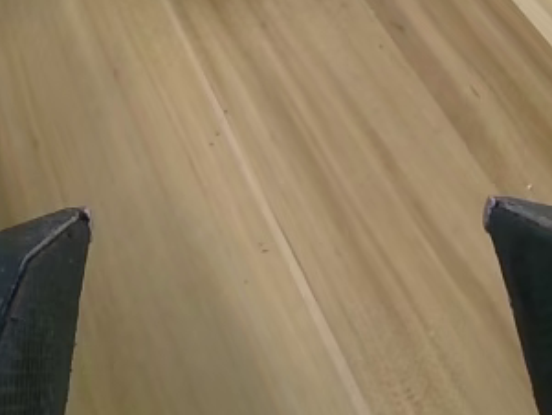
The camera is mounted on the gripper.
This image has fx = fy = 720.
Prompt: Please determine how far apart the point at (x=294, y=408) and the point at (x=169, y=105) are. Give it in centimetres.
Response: About 13.0 centimetres.

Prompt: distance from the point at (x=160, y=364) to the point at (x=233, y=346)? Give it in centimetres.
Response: About 2.6 centimetres, straight-line.

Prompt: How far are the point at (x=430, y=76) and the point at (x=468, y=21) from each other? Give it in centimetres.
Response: Roughly 3.5 centimetres in a straight line.

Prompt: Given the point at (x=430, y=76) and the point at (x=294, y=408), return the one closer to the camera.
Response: the point at (x=294, y=408)

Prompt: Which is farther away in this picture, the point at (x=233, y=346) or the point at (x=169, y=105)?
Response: The more distant is the point at (x=169, y=105).

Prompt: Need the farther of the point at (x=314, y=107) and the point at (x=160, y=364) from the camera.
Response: I'd go with the point at (x=314, y=107).

